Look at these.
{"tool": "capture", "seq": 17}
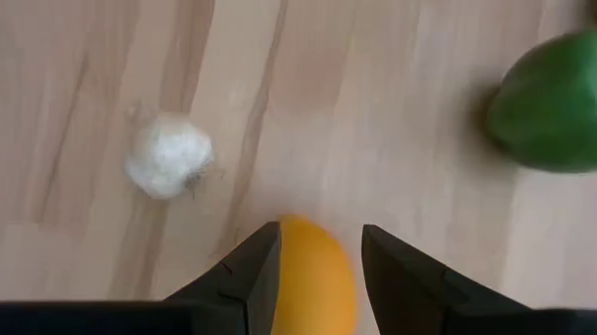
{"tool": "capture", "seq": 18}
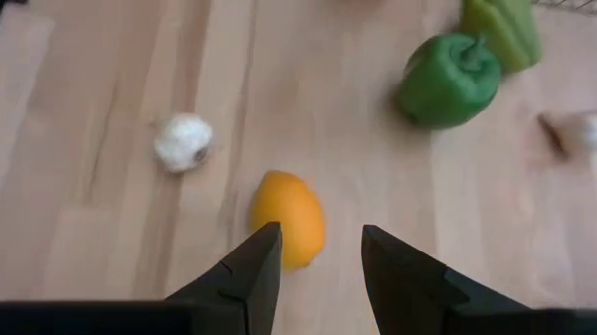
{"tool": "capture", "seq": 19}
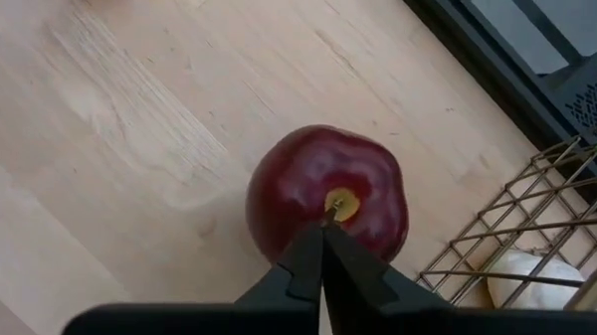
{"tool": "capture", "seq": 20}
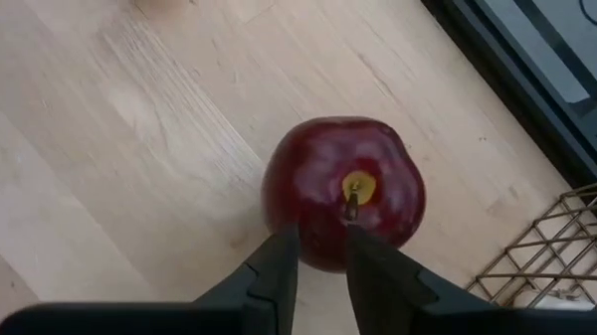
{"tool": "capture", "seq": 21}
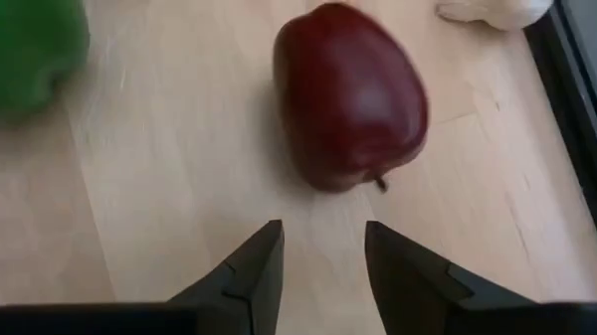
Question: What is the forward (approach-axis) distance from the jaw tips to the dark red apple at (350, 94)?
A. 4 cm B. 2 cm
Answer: A

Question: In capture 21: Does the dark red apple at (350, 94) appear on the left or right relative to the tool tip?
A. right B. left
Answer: A

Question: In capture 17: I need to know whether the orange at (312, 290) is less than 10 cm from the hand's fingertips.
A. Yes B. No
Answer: A

